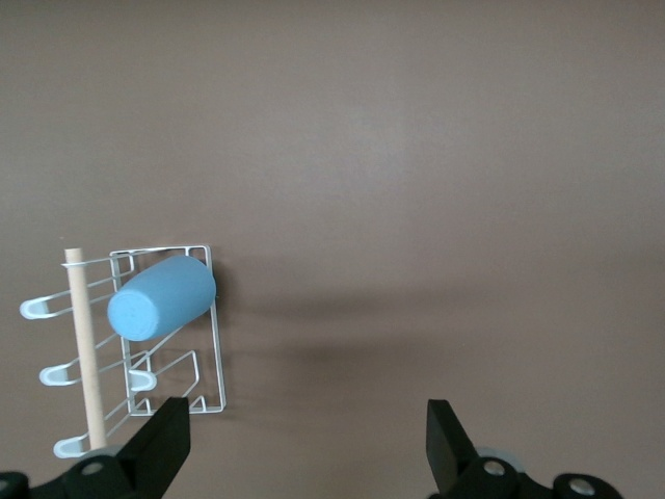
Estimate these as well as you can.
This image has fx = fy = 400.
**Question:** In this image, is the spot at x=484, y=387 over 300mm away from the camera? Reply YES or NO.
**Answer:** YES.

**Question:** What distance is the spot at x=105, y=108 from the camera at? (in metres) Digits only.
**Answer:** 0.513

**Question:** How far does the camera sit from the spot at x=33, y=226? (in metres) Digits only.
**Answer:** 0.535

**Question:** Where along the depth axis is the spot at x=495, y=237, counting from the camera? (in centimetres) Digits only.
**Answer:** 50.8

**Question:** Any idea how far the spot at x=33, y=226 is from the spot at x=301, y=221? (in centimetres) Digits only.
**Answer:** 36.2

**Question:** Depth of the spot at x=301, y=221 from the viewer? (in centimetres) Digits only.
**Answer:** 51.7

